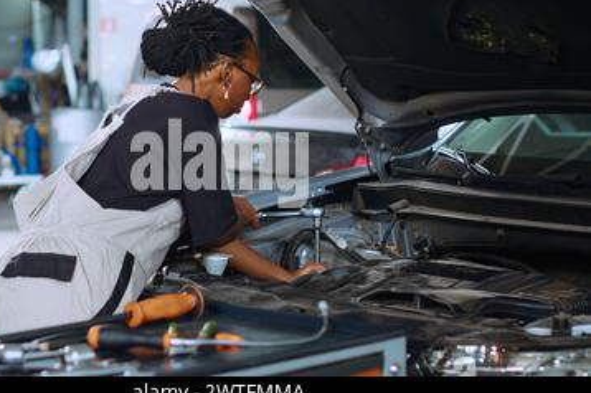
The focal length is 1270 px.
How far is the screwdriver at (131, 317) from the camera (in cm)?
253.5
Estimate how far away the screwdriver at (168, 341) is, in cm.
232.4
